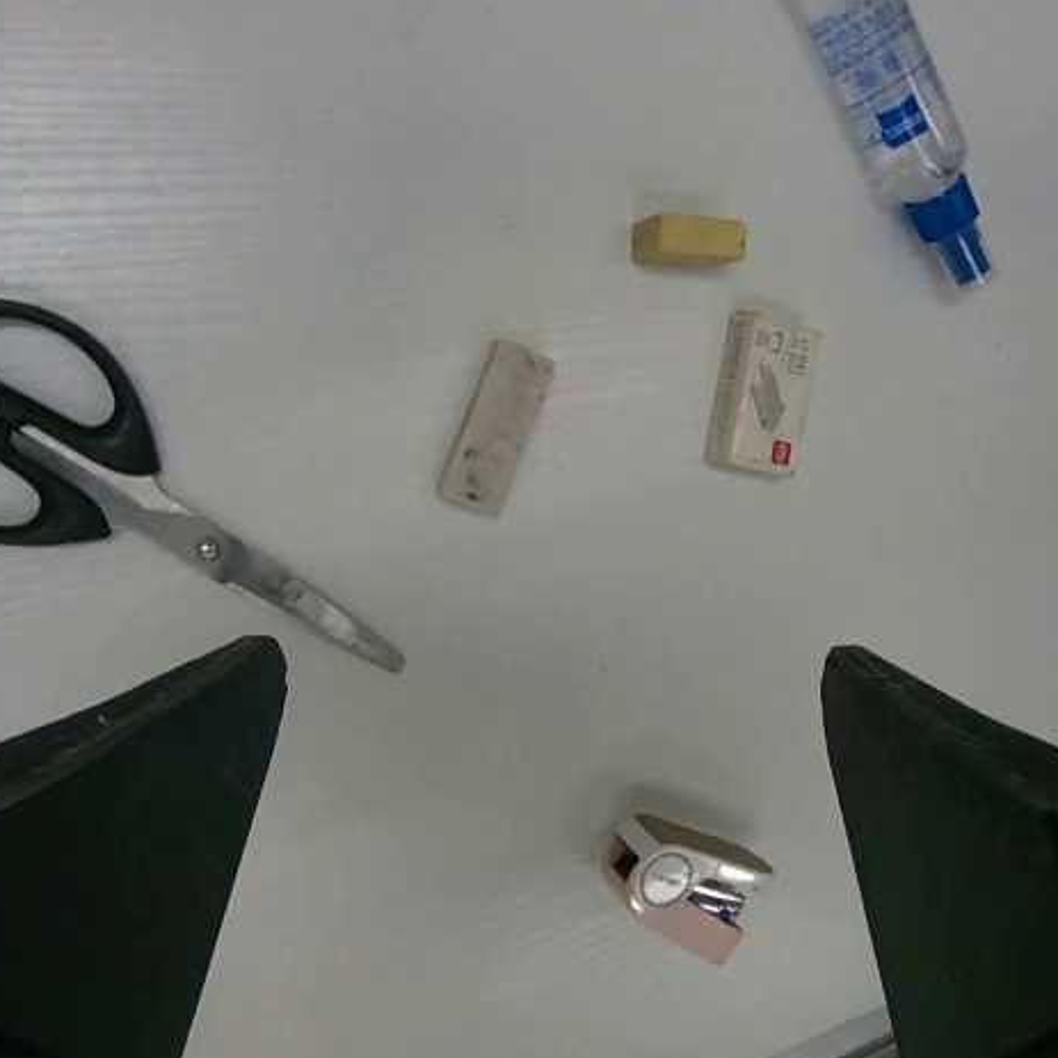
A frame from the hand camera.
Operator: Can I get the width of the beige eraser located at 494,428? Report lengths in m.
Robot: About 0.022 metres.
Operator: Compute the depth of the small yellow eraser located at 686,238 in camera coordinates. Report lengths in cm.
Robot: Its depth is about 28.5 centimetres.
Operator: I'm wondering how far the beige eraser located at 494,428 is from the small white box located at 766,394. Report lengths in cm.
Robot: Close to 9.8 centimetres.
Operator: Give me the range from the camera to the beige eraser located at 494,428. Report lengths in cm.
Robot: 28.2 centimetres or so.
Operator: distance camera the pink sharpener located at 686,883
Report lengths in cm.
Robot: It's about 31.9 centimetres away.
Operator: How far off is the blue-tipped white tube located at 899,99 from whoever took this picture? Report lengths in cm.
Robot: Around 30.1 centimetres.
